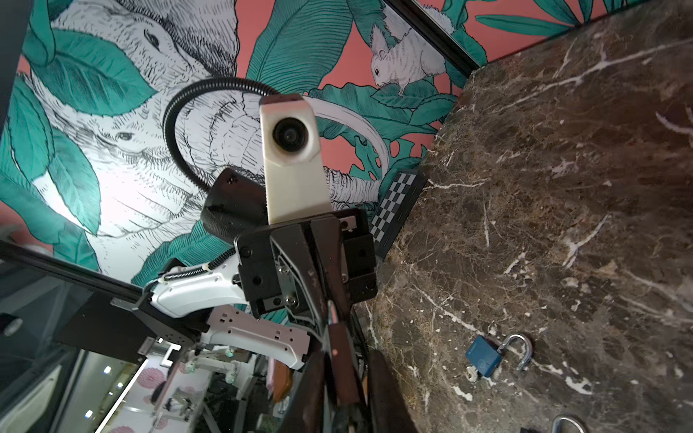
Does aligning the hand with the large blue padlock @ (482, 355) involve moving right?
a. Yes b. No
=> a
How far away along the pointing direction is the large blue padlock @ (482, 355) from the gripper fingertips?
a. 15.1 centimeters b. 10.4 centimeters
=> a
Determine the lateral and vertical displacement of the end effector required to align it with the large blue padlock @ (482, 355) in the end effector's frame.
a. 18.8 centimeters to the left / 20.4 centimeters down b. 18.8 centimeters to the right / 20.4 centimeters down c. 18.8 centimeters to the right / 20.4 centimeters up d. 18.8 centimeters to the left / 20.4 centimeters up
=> b
